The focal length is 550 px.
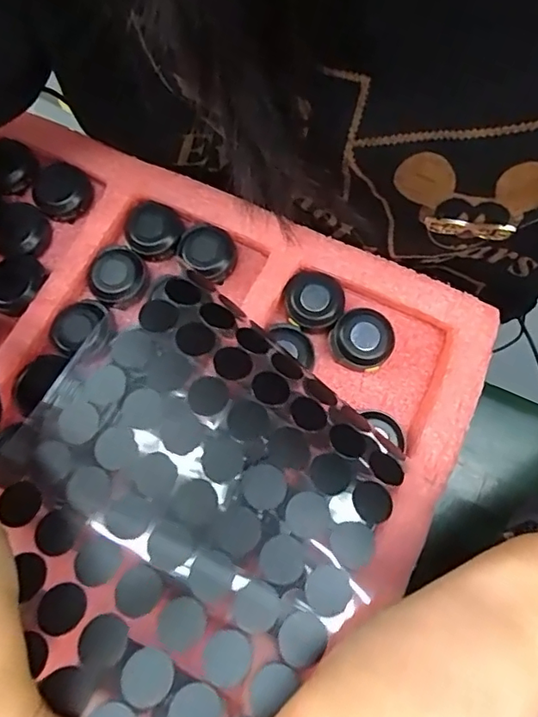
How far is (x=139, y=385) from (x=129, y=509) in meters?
0.039

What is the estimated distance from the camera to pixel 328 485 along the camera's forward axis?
177mm

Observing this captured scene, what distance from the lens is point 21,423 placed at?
0.261 metres

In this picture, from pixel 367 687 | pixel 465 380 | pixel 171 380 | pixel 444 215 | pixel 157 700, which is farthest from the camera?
pixel 465 380

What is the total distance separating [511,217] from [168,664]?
18.9cm

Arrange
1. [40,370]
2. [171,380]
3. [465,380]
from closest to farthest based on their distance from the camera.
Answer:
[171,380]
[465,380]
[40,370]

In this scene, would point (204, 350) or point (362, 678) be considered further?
point (204, 350)

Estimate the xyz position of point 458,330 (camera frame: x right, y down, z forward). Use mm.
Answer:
(91, -14, 253)

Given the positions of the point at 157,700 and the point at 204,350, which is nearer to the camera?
the point at 157,700

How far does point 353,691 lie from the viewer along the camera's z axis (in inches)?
5.14

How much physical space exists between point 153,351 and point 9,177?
174mm

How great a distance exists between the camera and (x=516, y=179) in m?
0.184

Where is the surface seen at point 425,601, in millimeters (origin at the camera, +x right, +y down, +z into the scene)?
(41, 63, 145)

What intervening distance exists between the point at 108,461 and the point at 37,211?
17.4cm

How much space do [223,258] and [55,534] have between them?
0.148 metres

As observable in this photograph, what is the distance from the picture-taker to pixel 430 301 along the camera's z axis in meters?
0.258

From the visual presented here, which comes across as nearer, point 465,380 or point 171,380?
point 171,380

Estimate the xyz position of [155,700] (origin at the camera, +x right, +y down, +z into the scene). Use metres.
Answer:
(-0.029, 0.090, 0.155)

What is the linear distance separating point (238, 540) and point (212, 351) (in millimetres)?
63

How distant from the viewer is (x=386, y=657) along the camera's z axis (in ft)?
0.440

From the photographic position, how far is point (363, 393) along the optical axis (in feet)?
0.857

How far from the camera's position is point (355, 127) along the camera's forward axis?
7.73 inches

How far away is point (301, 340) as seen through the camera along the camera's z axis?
10.26 inches
